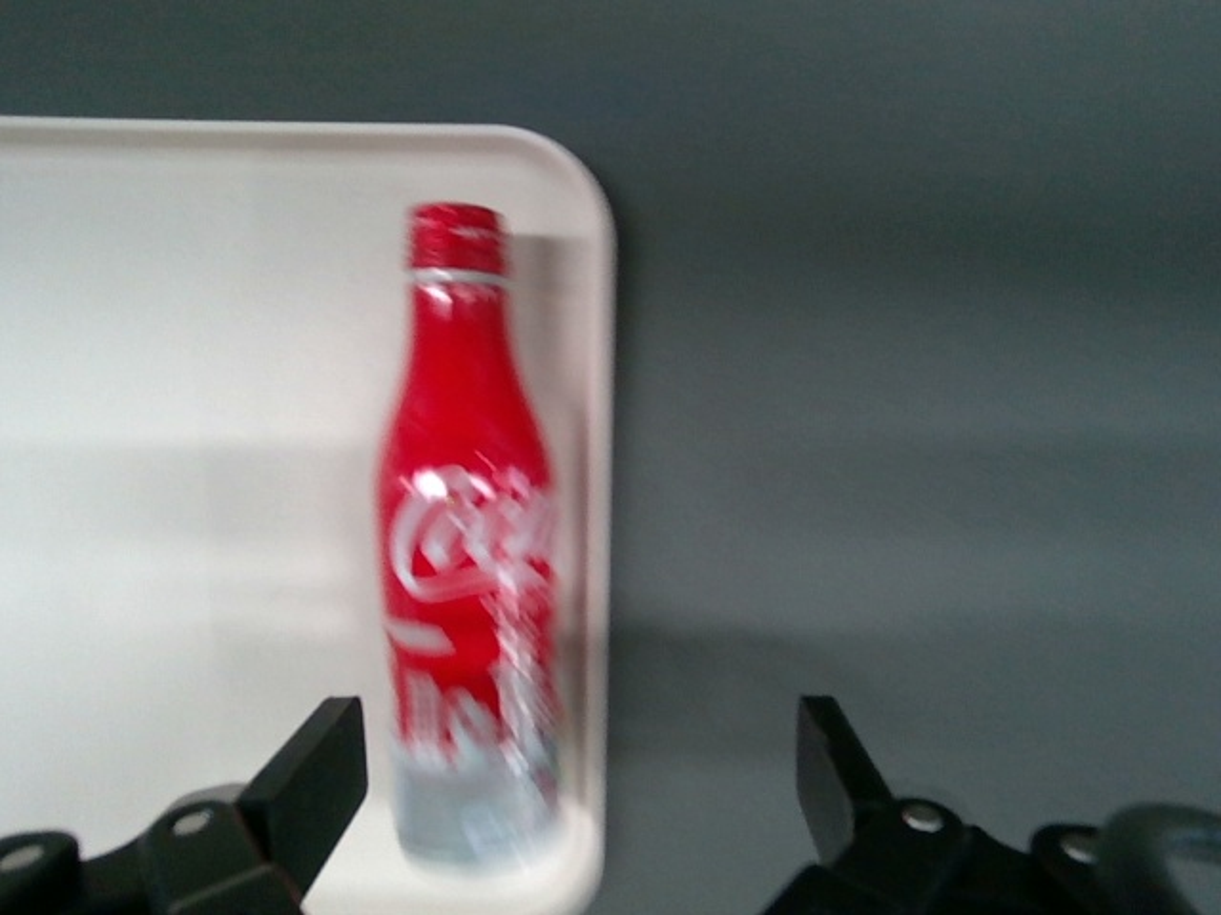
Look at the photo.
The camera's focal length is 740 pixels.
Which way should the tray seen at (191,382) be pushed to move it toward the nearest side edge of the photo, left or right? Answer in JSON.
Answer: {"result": "left"}
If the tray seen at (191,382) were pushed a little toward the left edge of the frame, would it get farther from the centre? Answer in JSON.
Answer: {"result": "yes"}
